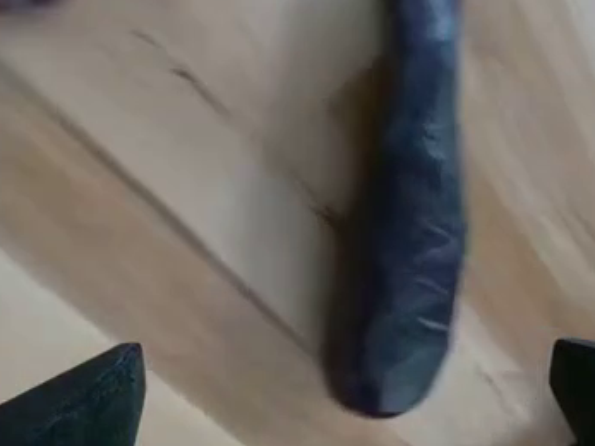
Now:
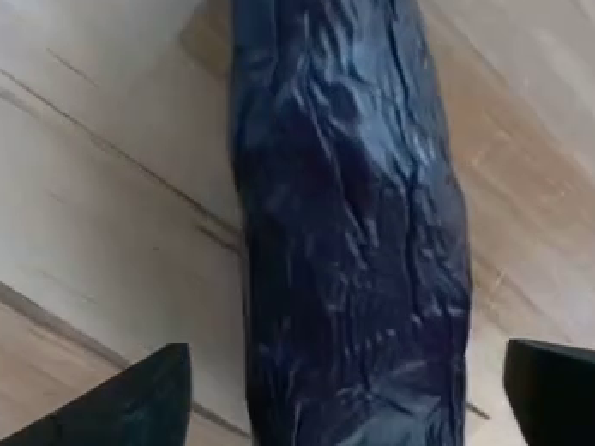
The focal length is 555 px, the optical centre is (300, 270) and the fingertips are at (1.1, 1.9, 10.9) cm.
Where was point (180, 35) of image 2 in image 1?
[325, 100]
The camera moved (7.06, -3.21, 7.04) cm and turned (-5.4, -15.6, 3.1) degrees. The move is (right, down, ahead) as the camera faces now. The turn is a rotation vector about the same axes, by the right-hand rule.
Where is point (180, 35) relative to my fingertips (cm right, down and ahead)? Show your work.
Same point in image 1: (325, 100)
Lens distortion: small
Without the rotation = (325, 100) rotated by (5.4, 15.6, -3.1) degrees = (474, 25)
Parallax in x = 474 - 180 = 294 px
Pixels from centre = 474 - 300 = 174 px
Depth = (focal length * move right - pixels from centre * move ahead) / parallax = (555 * 7.06 - 174 * 7.04) / 294 = (3918.3 - 1224.96) / 294 = 2693.34 / 294 = 9.2 cm
Right of the camera = (x - centre x) * depth / focal length = (180 - 300) * 9.2 / 555 = -2.0 cm
Down from the camera = (y - centre y) * depth / focal length = (35 - 270) * 9.2 / 555 = -3.9 cm
Offset = (right, down, depth) - fingertips = (-2.0, -3.9, 9.2) - (1.1, 1.9, 10.9) = (-3.1, -5.8, -1.7) cm
Between the fingers? no
